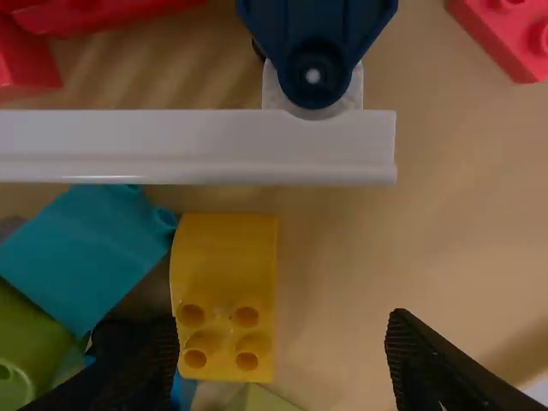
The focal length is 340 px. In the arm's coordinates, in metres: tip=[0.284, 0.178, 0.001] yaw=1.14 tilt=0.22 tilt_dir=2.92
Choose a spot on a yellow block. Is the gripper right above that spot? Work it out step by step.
Yellow block: pixel (223, 253)
Spot straight below the gripper: (286, 285)
Offset right in the picture ≈ -0.018 m
Offset up in the picture ≈ 0.020 m
Picture right, in the arm's axes = (cos(yaw), sin(yaw)) = (cos(1.14), sin(1.14)) = (0.418, 0.909)
Picture up, in the arm's axes = (-sin(yaw), cos(yaw)) = (-0.909, 0.418)
Move = offset right × picture right + offset up × picture up = -0.018 × (0.418, 0.909) + 0.020 × (-0.909, 0.418) = (-0.026, -0.008) m
Goal = tip + move = (0.284, 0.178) + (-0.026, -0.008) = (0.258, 0.170) m
Length of the move = √((-0.026)² + (-0.008)²) = 0.027 m
Lined up (within 0.02 m)? 0.027 ≥ 0.02, so no
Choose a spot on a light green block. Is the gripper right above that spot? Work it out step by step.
Light green block: pixel (253, 397)
Spot straight below the gripper: (286, 285)
Offset right in the picture ≈ -0.014 m
Offset up in the picture ≈ -0.047 m
Picture right, in the arm's axes = (cos(yaw), sin(yaw)) = (cos(1.14), sin(1.14)) = (0.418, 0.909)
Picture up, in the arm's axes = (-sin(yaw), cos(yaw)) = (-0.909, 0.418)
Move = offset right × picture right + offset up × picture up = -0.014 × (0.418, 0.909) + (-0.047) × (-0.909, 0.418) = (0.037, -0.032) m
Goal = tip + move = (0.284, 0.178) + (0.037, -0.032) = (0.321, 0.146) m
Length of the move = √(0.037² + (-0.032)²) = 0.049 m
Lined up (within 0.02 m)? 0.049 ≥ 0.02, so no
